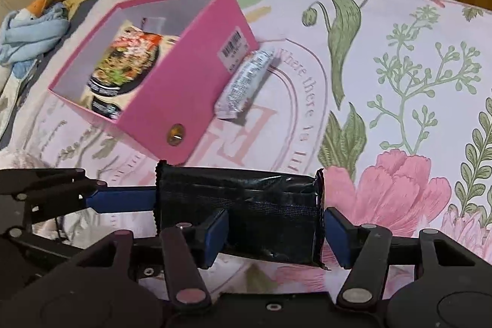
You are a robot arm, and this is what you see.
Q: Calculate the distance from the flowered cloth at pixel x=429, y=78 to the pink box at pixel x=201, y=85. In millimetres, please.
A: 254 mm
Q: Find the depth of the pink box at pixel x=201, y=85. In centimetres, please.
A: 30.5 cm
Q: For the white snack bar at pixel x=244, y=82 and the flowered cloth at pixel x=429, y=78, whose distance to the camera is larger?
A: the white snack bar
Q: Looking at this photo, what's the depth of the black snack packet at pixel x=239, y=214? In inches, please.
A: 6.2 in
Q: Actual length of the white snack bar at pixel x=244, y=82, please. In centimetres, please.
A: 10.5 cm
